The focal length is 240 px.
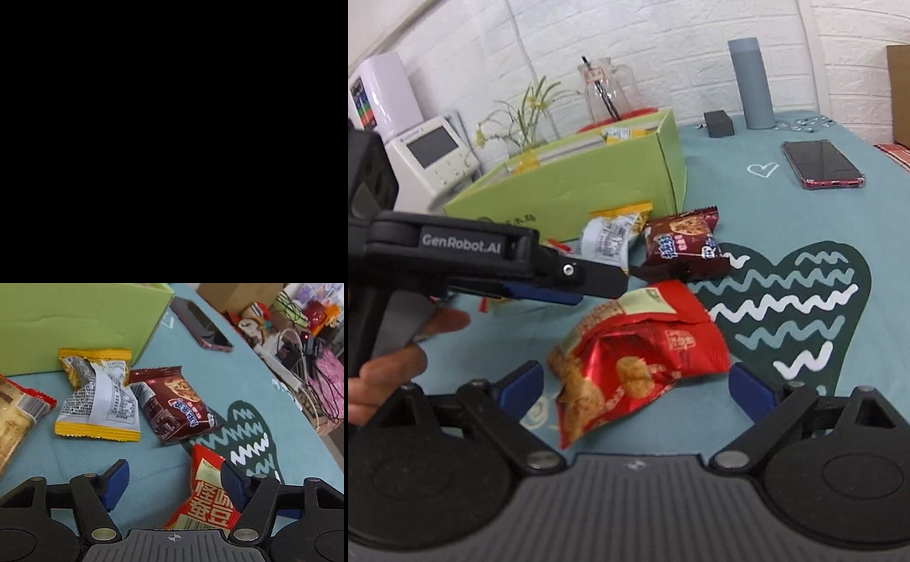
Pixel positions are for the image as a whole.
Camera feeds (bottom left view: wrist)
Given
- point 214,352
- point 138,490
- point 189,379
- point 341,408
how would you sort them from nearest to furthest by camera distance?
point 138,490 → point 189,379 → point 214,352 → point 341,408

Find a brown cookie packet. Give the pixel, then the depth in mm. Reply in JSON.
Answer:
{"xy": [172, 405], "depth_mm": 202}

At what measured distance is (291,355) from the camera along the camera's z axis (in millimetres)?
646

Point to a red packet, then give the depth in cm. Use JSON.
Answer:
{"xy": [205, 496], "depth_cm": 15.6}

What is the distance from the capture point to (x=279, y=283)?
0.724 metres

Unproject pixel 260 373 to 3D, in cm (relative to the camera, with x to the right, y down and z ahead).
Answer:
(15.6, -8.5, 39.9)

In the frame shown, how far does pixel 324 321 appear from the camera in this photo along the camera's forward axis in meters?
1.291

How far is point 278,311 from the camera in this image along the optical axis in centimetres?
81.6

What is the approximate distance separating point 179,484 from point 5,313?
0.602ft

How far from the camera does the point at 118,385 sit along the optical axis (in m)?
0.182

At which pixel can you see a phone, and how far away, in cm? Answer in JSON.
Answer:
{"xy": [201, 325], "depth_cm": 38.7}

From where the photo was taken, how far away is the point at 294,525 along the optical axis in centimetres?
6.2

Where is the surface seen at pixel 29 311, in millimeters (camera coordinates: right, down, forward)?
(-99, -74, 131)

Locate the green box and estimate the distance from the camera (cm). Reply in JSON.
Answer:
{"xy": [43, 311], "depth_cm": 13.8}

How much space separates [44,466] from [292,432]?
32.6 centimetres

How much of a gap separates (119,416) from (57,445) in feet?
0.170

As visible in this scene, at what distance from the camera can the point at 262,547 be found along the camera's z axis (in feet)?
0.192

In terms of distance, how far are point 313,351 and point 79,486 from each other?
97.0 centimetres

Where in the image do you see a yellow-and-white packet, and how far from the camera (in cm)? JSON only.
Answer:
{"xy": [98, 402], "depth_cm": 16.4}

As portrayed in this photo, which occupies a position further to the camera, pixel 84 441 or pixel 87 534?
pixel 84 441

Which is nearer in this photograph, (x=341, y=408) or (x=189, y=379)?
(x=189, y=379)

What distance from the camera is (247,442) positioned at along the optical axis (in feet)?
0.873
